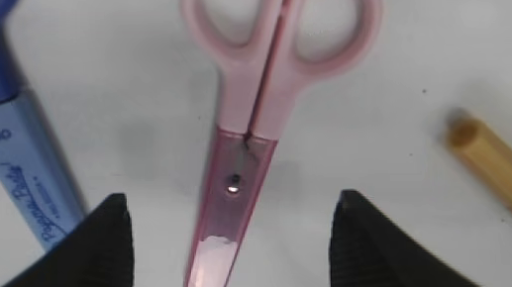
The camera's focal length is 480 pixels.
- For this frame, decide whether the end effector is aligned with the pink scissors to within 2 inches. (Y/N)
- Y
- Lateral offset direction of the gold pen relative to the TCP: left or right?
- Right
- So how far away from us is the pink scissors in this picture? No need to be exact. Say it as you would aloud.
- Five inches
